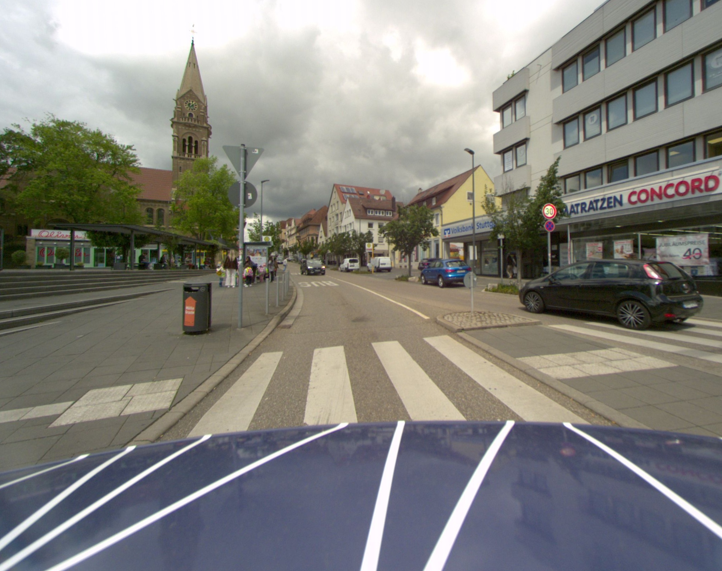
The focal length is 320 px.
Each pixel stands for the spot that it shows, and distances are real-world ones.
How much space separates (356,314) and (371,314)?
0.47 metres

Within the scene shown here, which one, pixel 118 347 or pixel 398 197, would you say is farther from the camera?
pixel 398 197

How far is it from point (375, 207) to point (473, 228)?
37569 mm

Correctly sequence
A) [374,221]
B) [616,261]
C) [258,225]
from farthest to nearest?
[374,221]
[258,225]
[616,261]

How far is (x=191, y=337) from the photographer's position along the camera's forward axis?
6.73 metres

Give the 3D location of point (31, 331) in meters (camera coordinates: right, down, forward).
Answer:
(-6.84, 0.92, 7.91)

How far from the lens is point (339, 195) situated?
69.1 meters

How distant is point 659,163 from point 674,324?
45.2 feet

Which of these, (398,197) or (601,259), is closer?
(601,259)

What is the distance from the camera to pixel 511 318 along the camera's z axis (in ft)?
27.4

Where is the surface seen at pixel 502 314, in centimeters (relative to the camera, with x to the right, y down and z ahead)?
(416, 85, 899)

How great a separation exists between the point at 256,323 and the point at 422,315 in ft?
14.4

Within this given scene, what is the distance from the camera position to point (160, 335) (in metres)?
7.53

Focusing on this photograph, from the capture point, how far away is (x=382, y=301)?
12954 millimetres

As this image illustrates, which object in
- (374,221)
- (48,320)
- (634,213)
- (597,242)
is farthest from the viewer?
(374,221)

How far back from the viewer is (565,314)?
24.1 ft

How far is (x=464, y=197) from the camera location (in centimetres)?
3706

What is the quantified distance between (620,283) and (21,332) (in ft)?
40.7

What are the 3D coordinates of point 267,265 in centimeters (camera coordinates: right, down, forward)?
(-588, -137, 2197)

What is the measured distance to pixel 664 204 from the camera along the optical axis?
1100 cm

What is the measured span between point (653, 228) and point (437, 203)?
28875mm

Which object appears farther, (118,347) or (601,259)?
(601,259)

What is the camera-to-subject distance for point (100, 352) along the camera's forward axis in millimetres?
6284
